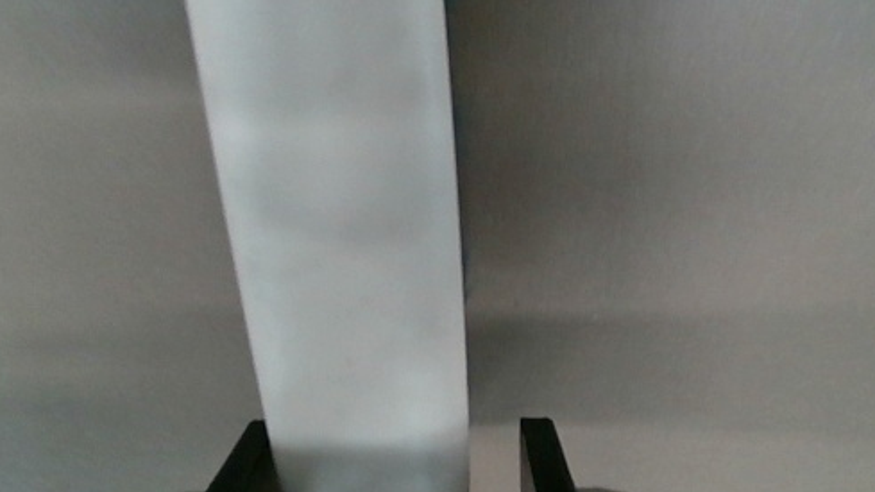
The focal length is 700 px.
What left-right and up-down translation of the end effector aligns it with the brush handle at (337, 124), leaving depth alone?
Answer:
0.3 inches left; 3.0 inches up.
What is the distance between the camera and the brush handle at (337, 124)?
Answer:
4.4 inches.
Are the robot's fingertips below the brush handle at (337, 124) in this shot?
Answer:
Yes.
